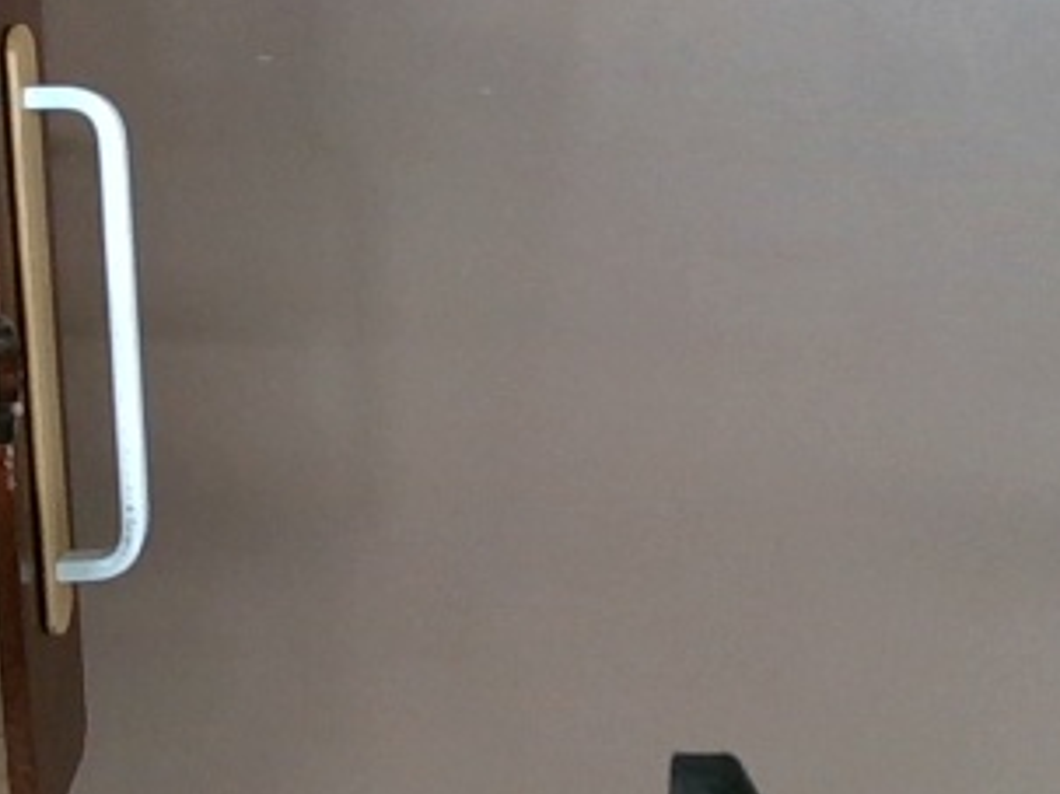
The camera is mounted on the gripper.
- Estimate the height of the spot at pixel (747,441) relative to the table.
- ~0.000 m.
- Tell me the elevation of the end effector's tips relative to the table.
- ~0.435 m.
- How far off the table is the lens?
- ~0.587 m.
